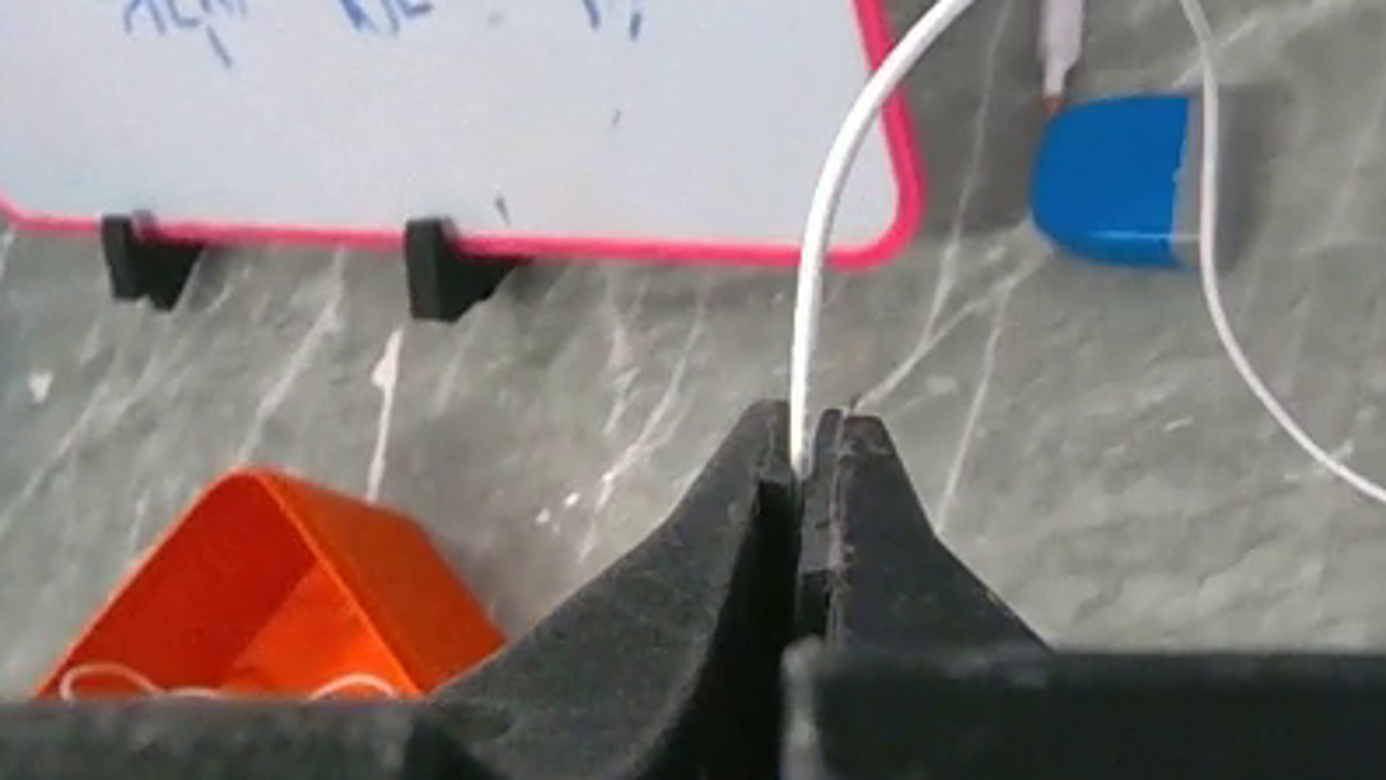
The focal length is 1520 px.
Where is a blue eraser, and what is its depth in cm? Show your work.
Pixel: (1114, 197)
Edge pixels: (1114, 99), (1114, 264)
Size in pixels = 264 - 99 = 165 px
Real size ≈ 4.4 cm
Depth = focal length × real size / size in pixels = 1520 × 4.4 / 165 = 40.5 cm
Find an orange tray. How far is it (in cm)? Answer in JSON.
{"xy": [288, 599], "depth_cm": 48.4}
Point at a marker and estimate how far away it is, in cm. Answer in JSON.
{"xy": [1062, 5], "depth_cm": 43.7}
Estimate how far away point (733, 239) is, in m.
0.414
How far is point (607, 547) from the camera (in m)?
0.443
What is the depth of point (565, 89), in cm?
41.5
